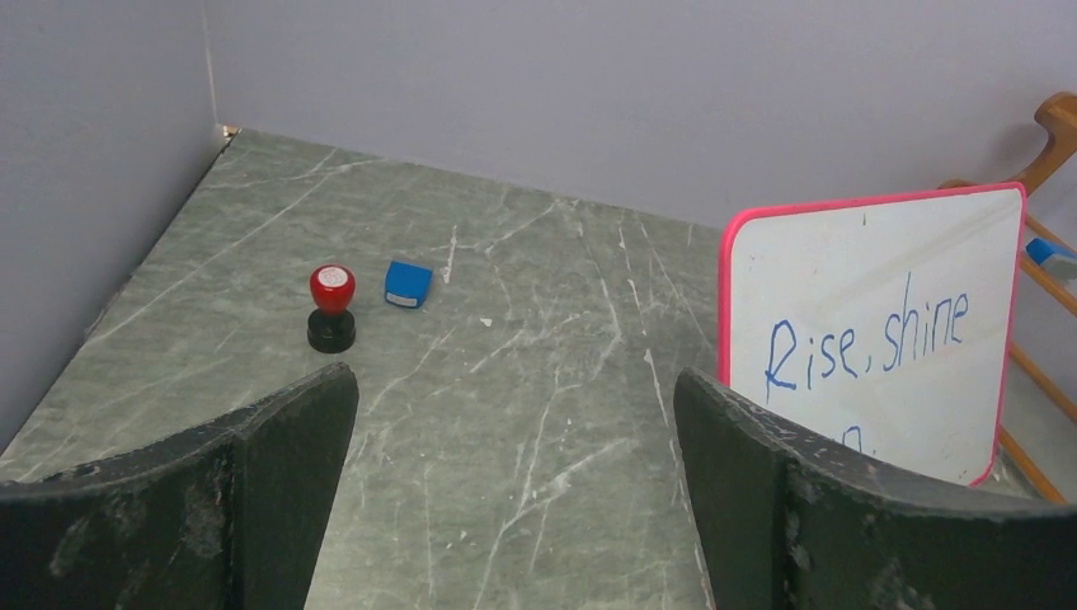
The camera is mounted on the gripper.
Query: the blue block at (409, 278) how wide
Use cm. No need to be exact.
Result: 4 centimetres.
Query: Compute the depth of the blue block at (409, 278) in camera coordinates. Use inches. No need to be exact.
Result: 22 inches.
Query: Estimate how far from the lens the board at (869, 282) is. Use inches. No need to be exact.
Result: 15 inches.
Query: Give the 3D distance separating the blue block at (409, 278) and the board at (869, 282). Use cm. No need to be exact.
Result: 40 centimetres.
